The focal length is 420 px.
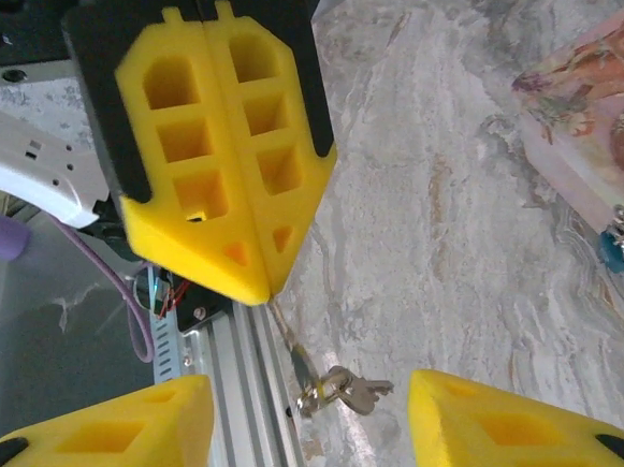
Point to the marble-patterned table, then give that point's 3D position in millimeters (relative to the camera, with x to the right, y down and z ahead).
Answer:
[444, 213], at (116, -18, 372)

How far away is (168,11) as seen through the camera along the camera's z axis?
0.08 metres

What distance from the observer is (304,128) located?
98 mm

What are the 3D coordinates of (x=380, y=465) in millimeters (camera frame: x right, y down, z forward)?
(52, 175, 314)

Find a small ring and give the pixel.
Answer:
(322,387)

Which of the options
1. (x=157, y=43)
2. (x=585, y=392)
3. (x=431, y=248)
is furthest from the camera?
(x=431, y=248)

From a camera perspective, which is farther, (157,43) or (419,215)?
(419,215)

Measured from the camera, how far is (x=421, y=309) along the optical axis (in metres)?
0.35

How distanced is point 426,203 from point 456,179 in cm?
3.3

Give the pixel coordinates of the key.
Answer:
(365, 387)

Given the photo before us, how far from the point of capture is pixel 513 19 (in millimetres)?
418

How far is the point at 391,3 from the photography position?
51.8 centimetres

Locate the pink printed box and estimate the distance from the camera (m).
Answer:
(589, 93), 0.262 m

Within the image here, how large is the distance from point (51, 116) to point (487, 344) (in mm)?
689

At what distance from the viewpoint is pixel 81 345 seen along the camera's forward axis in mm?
546

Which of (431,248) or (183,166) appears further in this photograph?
(431,248)

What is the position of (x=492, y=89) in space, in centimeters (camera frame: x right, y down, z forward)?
(17.1, -13.7, 39.8)

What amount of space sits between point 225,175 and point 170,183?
0.038ft

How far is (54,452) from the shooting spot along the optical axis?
0.06 metres

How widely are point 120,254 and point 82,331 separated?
21.2 centimetres

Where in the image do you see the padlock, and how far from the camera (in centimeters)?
[614,248], 25.8 centimeters

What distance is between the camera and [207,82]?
0.286ft
